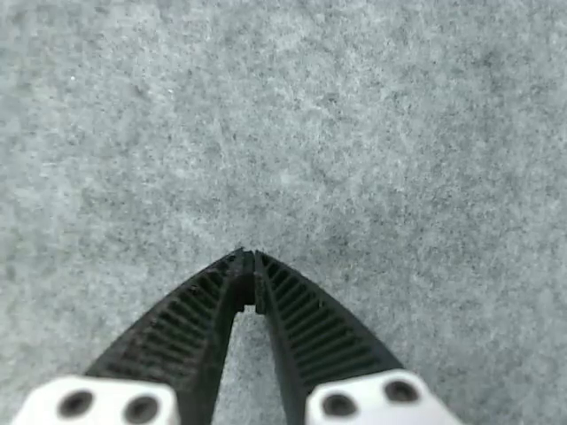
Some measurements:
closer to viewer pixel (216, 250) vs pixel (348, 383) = pixel (348, 383)
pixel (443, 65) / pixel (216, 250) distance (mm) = 116
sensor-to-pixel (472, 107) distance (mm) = 162
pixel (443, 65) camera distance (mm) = 162
